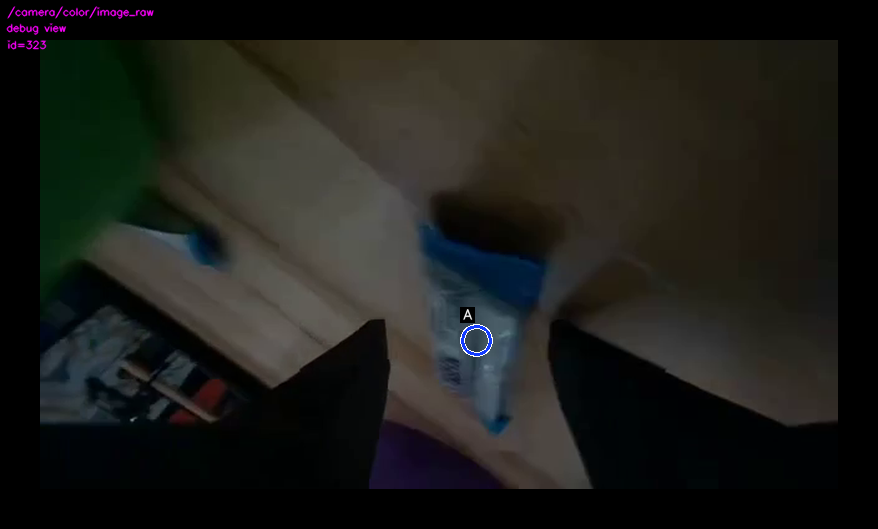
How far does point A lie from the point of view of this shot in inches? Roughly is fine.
~5 inches

